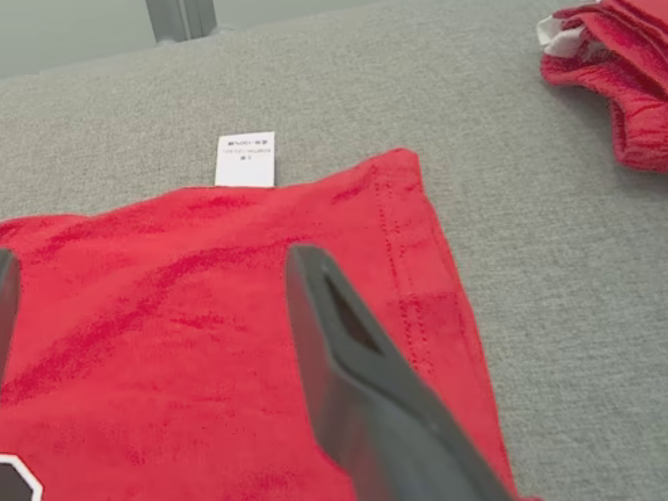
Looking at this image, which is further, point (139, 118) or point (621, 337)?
point (139, 118)

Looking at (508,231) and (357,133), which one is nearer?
(508,231)

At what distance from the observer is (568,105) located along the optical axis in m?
0.343

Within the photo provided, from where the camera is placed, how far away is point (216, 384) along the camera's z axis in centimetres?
23.2

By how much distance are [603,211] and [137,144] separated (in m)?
0.209

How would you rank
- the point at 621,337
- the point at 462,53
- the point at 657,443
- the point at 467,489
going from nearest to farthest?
the point at 467,489 < the point at 657,443 < the point at 621,337 < the point at 462,53

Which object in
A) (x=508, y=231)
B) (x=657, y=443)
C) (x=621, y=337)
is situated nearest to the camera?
(x=657, y=443)

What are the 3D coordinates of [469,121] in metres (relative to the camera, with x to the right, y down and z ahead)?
(0.060, -0.060, 0.339)

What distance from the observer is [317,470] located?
0.213 metres

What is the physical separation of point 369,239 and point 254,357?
0.226ft

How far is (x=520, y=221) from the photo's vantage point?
0.288 m

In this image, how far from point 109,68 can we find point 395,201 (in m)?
0.256

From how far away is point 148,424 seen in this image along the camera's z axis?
22.2 cm

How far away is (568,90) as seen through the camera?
1.155 feet

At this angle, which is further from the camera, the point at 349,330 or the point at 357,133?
the point at 357,133

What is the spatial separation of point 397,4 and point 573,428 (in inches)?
12.72

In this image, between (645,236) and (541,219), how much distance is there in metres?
0.033

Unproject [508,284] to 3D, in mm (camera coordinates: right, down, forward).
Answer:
(59, 12, 266)

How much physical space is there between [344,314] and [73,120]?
327mm

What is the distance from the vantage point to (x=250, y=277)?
10.23 inches

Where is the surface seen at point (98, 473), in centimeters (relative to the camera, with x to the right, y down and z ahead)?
(-7.5, 7.3, 21.1)

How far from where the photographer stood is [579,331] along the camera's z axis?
252mm

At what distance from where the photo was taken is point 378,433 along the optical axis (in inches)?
3.22
